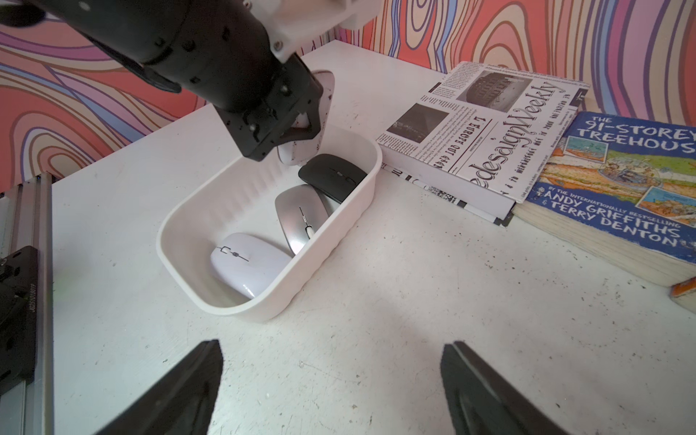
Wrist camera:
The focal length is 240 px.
Prompt: Would the white rounded-rectangular plastic storage box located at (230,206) remain out ahead of the end effector after it moves 200 mm forward? Return a boolean.
Response: true

Prompt: How far are the pincers' tips from the black mouse located at (327,173)?
Response: 264 mm

Prompt: How far the fingers are from the white mouse located at (247,261)?
Response: 199 mm

